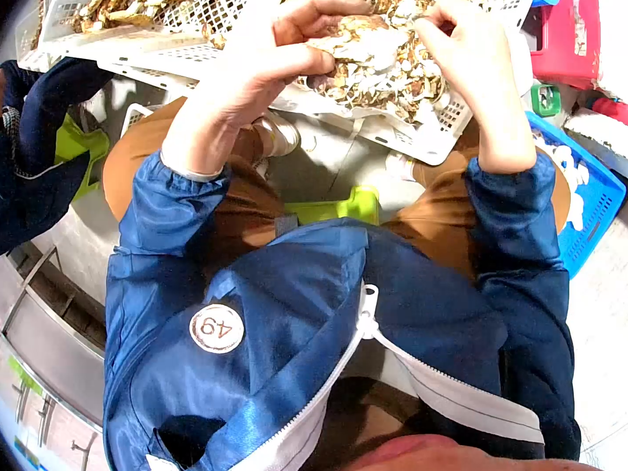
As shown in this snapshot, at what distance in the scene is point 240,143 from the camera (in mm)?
466

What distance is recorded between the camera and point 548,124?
14.93 inches

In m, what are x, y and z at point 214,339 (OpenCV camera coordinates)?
(-0.057, 0.055, 0.134)

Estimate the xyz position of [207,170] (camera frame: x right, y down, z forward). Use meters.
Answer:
(-0.101, -0.059, 0.236)

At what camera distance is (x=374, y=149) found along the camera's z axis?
735 mm

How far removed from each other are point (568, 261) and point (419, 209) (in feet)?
2.52

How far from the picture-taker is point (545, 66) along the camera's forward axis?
446 mm

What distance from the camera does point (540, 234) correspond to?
0.20m

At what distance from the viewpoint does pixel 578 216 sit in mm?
538

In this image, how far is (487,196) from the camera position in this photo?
217 millimetres

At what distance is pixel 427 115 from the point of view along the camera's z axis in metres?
0.44

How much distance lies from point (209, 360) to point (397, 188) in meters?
0.76

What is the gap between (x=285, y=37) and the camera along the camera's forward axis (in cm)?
17.2

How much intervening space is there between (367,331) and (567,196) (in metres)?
0.37

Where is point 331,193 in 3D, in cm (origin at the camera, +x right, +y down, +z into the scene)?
(5.3, -12.8, 83.1)
